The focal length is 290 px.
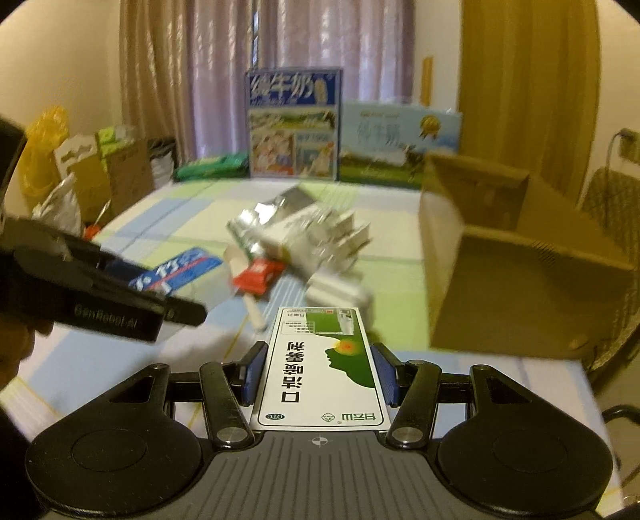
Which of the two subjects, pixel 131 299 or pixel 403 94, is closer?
pixel 131 299

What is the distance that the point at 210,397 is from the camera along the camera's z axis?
73 millimetres

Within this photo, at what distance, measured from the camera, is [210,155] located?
5.301 feet

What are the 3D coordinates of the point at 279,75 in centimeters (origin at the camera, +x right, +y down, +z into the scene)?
(-8.9, -45.0, 55.5)

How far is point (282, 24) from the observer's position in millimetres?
1140

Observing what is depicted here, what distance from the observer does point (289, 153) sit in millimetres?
667

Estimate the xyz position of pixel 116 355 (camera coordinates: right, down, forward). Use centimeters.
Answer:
(-21.6, 8.4, 25.8)

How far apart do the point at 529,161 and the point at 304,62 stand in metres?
1.222

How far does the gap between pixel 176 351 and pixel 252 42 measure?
161.8 centimetres

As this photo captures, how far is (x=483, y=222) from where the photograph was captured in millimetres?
505

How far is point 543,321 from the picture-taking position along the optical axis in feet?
0.745

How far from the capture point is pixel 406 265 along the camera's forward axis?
40.9cm

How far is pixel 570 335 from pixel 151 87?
2.176 m

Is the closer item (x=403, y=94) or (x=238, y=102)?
(x=403, y=94)

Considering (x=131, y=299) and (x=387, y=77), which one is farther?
(x=387, y=77)

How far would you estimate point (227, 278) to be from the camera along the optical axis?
0.218 m

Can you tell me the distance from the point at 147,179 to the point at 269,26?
103.4cm

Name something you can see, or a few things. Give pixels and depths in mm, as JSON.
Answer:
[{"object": "medicine box", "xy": [322, 368], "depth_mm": 112}]
